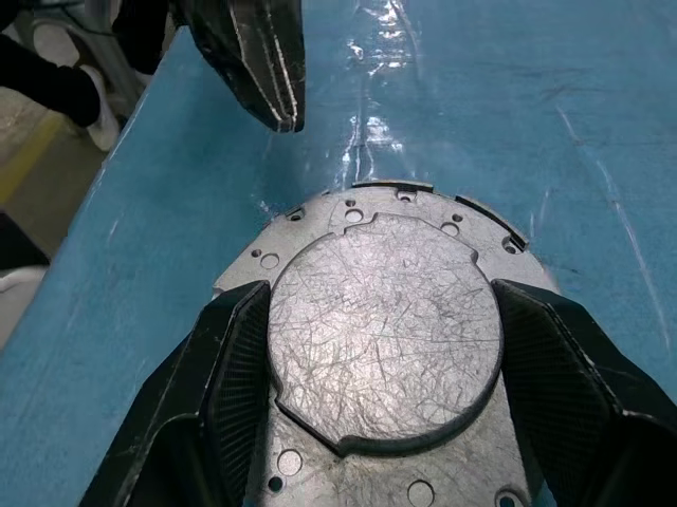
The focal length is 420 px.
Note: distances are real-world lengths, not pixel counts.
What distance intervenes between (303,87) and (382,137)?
0.323ft

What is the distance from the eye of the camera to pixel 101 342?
14.3 cm

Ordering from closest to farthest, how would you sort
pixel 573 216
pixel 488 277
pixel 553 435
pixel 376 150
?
1. pixel 553 435
2. pixel 488 277
3. pixel 573 216
4. pixel 376 150

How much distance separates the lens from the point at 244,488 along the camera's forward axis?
0.076 m

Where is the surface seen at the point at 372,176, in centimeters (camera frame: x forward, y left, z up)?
(18.5, -1.7, 3.6)

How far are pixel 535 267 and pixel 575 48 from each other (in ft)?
0.674

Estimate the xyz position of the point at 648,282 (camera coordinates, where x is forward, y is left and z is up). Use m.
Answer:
(0.148, -0.112, -0.008)

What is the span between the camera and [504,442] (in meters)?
0.080

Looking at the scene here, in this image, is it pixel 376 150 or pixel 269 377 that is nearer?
pixel 269 377

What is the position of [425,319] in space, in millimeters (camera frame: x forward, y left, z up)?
(93, -20, -14)

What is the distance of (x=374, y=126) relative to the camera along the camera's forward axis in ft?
0.676

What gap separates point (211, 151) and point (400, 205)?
117 millimetres

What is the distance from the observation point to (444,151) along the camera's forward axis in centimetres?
19.3

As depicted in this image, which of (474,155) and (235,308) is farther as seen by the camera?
(474,155)

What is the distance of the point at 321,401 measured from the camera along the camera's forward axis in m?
0.083

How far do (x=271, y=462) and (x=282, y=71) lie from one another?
9.2 centimetres

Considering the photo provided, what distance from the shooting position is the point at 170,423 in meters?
0.059

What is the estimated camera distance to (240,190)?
0.599 ft

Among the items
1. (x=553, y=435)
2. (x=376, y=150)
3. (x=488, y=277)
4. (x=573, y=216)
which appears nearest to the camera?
(x=553, y=435)

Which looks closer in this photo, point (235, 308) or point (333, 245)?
point (235, 308)

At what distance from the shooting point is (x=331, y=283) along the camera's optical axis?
0.326ft

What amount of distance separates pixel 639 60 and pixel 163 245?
0.269 m

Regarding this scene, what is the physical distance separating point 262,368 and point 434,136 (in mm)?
151
